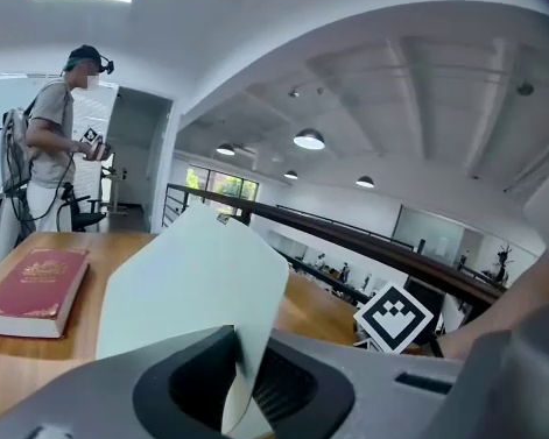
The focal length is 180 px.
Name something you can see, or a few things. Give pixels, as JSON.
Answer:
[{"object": "thin cover", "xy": [195, 284]}]

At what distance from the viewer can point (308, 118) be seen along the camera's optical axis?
4.402 m

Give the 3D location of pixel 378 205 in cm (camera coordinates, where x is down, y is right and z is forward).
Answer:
(-52.5, 354.1, 581.4)

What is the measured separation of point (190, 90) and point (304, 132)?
6.459 feet

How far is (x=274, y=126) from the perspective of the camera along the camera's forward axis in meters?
5.101

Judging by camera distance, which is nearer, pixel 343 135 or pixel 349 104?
pixel 349 104

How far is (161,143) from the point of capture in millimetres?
2414

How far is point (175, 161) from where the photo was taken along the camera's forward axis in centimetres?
515.4

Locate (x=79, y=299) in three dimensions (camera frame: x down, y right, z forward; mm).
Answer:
(151, -376, 191)

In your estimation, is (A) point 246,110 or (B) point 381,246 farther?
(A) point 246,110

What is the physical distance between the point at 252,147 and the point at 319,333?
5.809 m

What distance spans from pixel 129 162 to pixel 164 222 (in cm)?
300.5

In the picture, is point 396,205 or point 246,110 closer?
point 246,110

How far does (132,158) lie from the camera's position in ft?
13.274

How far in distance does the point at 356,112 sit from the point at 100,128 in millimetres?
4845

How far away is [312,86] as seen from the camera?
3.162 meters

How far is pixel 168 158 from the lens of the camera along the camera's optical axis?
2.411m

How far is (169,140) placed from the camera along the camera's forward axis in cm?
235.8
